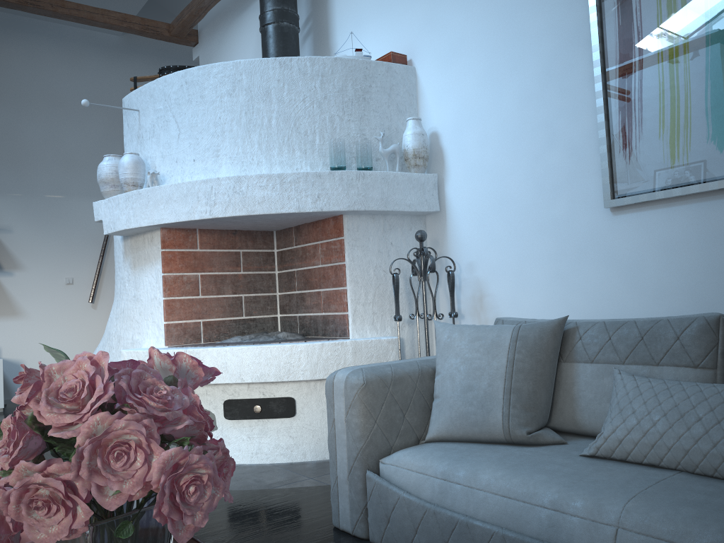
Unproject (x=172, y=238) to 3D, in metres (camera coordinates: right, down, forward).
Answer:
(-1.14, -0.20, 3.77)

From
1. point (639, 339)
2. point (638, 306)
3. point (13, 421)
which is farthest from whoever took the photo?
point (638, 306)

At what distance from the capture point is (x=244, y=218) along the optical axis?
140 inches

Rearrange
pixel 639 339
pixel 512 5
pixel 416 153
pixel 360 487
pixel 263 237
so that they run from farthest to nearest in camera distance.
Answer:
pixel 263 237 → pixel 416 153 → pixel 512 5 → pixel 360 487 → pixel 639 339

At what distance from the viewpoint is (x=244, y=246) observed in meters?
4.06

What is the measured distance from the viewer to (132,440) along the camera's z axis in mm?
519

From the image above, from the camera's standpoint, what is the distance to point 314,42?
4820 mm

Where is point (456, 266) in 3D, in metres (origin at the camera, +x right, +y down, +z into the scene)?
(0.55, -0.03, 3.65)

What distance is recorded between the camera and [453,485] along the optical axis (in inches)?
77.4

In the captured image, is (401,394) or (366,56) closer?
(401,394)

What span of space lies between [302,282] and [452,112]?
138 cm

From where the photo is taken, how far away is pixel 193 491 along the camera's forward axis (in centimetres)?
52

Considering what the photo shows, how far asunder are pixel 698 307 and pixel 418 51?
2257 mm

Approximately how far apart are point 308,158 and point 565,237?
149 centimetres

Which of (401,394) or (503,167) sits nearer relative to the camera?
(401,394)

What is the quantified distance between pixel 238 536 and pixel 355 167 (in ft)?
6.94

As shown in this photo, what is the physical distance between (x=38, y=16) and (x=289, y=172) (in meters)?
5.18

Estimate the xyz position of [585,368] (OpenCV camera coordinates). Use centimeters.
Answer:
(79, 34, 222)

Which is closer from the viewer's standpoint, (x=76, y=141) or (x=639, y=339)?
(x=639, y=339)

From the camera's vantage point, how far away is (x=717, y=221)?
8.20 feet

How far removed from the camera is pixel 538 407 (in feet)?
7.11

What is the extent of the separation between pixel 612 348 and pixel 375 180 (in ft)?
5.80

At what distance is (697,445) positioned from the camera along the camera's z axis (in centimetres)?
168
